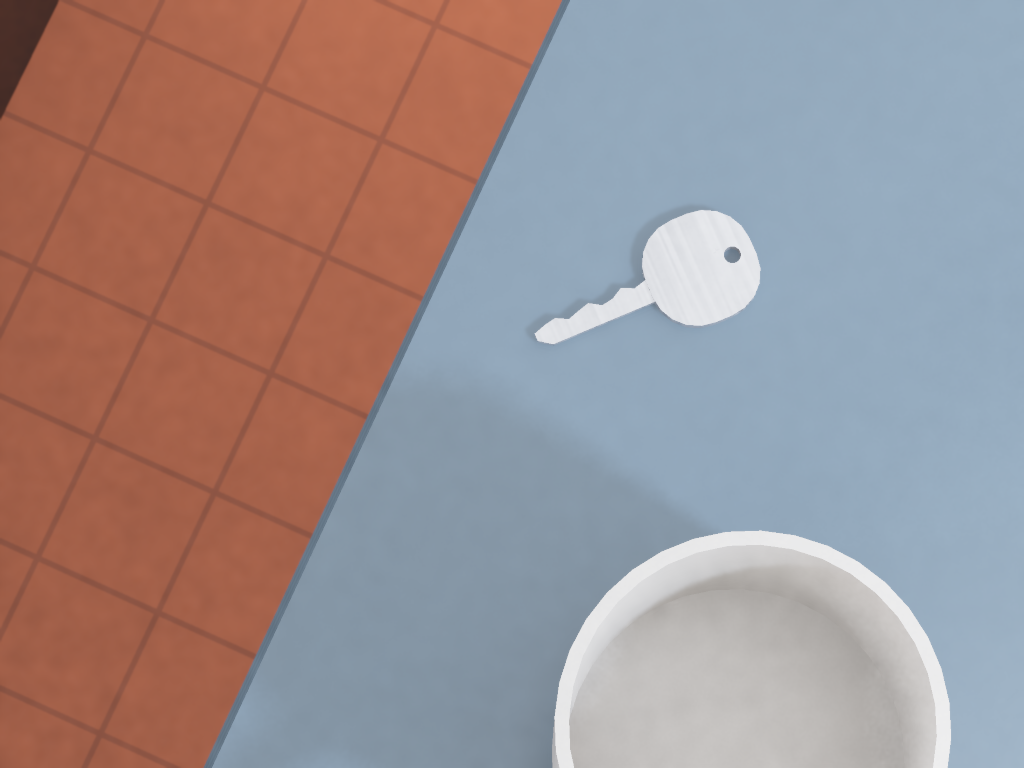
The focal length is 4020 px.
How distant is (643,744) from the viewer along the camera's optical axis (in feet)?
2.999

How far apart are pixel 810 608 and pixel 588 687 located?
0.054m

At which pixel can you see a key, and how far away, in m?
[679, 278], 0.935 m

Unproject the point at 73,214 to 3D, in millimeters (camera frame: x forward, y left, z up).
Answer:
(1681, 183, 71)

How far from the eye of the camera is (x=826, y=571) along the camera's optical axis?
861 mm

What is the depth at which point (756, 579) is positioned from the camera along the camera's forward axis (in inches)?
35.49

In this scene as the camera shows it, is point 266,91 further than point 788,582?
Yes

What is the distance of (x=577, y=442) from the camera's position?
93.1 centimetres

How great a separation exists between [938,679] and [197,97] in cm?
89.3

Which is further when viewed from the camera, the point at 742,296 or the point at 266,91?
the point at 266,91

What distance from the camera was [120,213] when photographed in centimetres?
168.1

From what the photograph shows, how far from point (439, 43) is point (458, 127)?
37 millimetres

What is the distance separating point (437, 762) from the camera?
36.12 inches

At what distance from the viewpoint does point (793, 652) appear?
3.011 ft

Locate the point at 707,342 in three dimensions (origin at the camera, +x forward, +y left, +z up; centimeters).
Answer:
(93.5, -4.5, 1.0)

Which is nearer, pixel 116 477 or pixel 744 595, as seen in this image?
pixel 744 595

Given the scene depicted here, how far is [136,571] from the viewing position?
5.425ft

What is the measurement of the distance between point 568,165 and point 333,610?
0.118 metres
